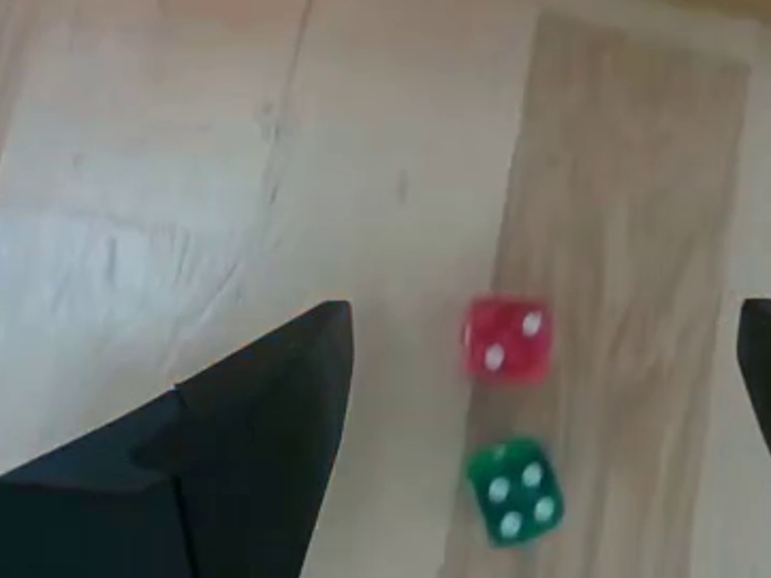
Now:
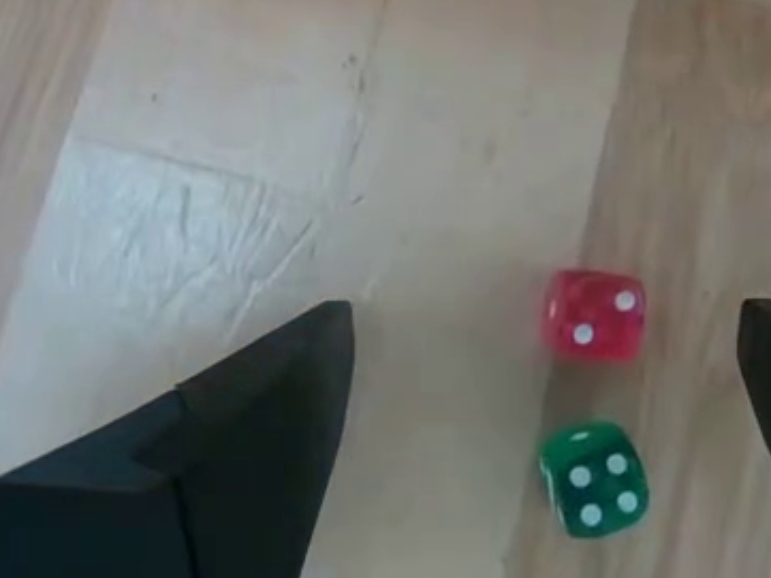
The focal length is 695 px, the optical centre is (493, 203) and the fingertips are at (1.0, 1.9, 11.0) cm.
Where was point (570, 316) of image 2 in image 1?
[483, 341]
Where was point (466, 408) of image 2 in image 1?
[393, 432]
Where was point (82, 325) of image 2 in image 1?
[14, 379]
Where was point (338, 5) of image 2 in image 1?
[252, 57]
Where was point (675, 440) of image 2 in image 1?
[591, 449]
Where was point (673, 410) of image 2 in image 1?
[587, 421]
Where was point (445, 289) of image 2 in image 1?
[367, 321]
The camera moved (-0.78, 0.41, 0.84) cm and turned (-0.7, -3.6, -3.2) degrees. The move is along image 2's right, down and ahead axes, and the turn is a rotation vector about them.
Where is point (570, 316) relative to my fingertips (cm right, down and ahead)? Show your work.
Same point in image 1: (483, 341)
Lens distortion: small
With the camera's turn undone = (483, 341) rotated by (0.7, 3.6, 3.2) degrees = (519, 333)
Disparity in x = 519 - 570 = -51 px
Pixels from centre = 519 - 493 = 26 px
Depth = (focal length * move right - pixels from centre * move ahead) / disparity = (695 * (-0.78) - 26 * 0.84) / (-51) = (-542.1 - 21.84) / (-51) = -563.94 / (-51) = 11.1 cm
Right of the camera = (x - centre x) * depth / focal length = (570 - 493) * 11.1 / 695 = 1.2 cm
Down from the camera = (y - centre y) * depth / focal length = (316 - 203) * 11.1 / 695 = 1.8 cm
Offset = (right, down, depth) - fingertips = (1.2, 1.8, 11.1) - (1.0, 1.9, 11.0) = (0.2, -0.1, 0.1) cm
Would the fingertips close on that exact spot? yes
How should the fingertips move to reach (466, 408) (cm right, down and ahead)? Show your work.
Same point in image 1: (393, 432)
Lens distortion: small
With the camera's turn undone = (393, 432) rotated by (0.7, 3.6, 3.2) degrees = (425, 416)
Disparity in x = 425 - 466 = -41 px
Pixels from centre = 425 - 493 = -68 px
Depth = (focal length * move right - pixels from centre * move ahead) / disparity = (695 * (-0.78) - (-68) * 0.84) / (-41) = (-542.1 - (-57.12)) / (-41) = -484.98 / (-41) = 11.8 cm
Right of the camera = (x - centre x) * depth / focal length = (466 - 493) * 11.8 / 695 = -0.5 cm
Down from the camera = (y - centre y) * depth / focal length = (408 - 203) * 11.8 / 695 = 3.5 cm
Offset = (right, down, depth) - fingertips = (-0.5, 3.5, 11.8) - (1.0, 1.9, 11.0) = (-1.5, 1.6, 0.8) cm
Would the fingertips close on that exact spot? maybe
